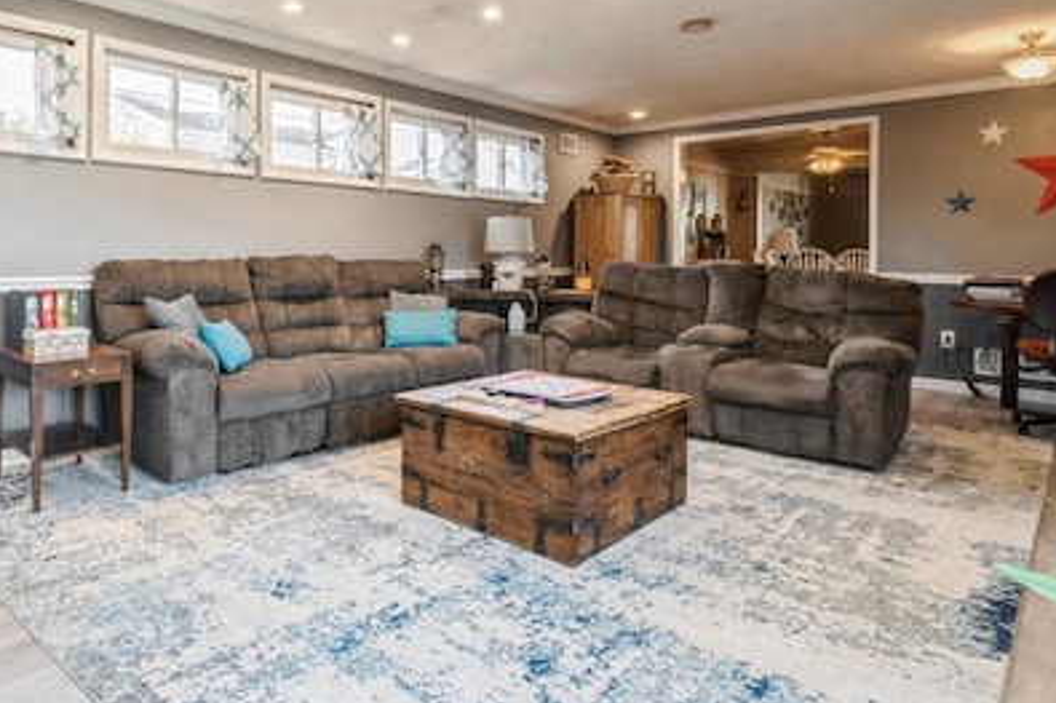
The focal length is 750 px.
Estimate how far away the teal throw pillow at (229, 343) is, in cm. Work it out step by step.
Edges: (206, 320), (238, 371)
Actual size ≈ 31.2 cm
Size in the image = sqrt((238 - 206)^2 + (371 - 320)^2) = 60 px
Depth = focal length * actual size / size in the image = 750 * 31.2 / 60 = 390.0 cm
